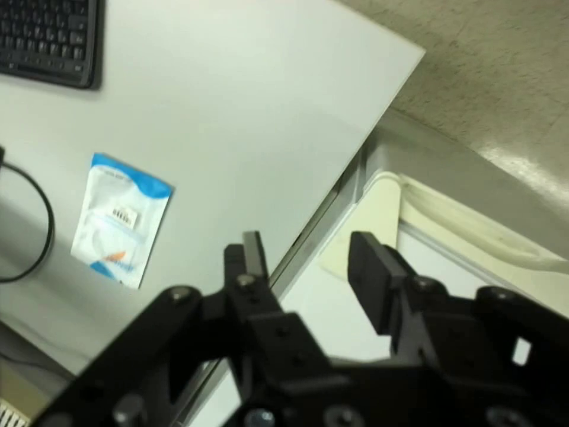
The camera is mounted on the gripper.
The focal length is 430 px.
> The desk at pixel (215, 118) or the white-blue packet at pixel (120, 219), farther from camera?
white-blue packet
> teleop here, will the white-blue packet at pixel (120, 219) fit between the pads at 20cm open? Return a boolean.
True
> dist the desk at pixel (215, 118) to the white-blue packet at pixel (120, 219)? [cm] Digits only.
18.6
